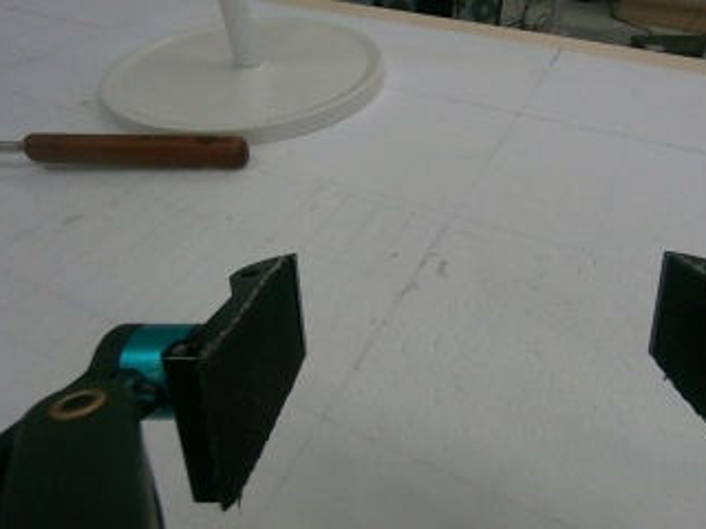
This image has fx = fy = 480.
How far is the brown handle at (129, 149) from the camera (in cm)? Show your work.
True span ≈ 12.5 cm
Edges: (25, 147), (247, 153)
Span in pixels = √((247 - 25)² + (153 - 147)²) = 222 px
Depth = focal length · true span / span in pixels = 480 · 12.5 / 222 = 27.0 cm
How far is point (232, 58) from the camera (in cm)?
37.8
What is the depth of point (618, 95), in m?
0.358
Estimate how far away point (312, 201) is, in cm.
26.5
